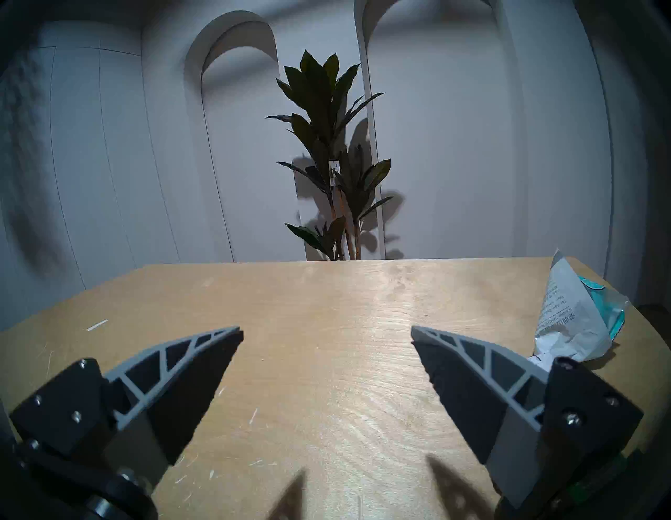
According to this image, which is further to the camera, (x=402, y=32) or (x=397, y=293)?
(x=402, y=32)

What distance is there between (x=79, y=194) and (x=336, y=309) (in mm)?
1929

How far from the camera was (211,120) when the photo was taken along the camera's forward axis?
72.45 inches

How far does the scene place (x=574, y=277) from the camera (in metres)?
0.187

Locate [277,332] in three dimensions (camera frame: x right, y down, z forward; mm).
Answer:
(-69, 97, 329)

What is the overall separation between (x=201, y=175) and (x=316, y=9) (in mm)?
1344

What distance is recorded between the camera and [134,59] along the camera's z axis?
1543 mm

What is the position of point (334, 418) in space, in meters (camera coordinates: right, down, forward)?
(0.004, 0.127, 0.193)

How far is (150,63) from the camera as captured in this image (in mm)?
1605

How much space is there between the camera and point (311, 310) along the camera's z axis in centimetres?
37.4

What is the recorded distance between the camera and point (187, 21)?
1.438 m

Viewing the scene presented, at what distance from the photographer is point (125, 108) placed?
1.574m

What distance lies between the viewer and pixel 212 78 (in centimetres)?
173.2

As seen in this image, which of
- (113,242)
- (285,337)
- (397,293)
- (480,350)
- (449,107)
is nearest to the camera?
(480,350)

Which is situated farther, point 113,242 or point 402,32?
point 113,242

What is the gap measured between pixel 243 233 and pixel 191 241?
44.2 centimetres

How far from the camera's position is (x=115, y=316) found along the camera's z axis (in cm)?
44.0

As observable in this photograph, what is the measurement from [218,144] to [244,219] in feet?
2.004

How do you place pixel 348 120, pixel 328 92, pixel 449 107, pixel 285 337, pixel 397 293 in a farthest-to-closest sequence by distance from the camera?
pixel 449 107, pixel 348 120, pixel 328 92, pixel 397 293, pixel 285 337

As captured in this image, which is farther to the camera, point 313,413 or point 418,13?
point 418,13

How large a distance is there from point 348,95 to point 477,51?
782mm

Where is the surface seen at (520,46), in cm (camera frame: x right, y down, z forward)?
(94.4, -104.8, 95.9)

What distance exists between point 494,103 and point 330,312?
1574 millimetres
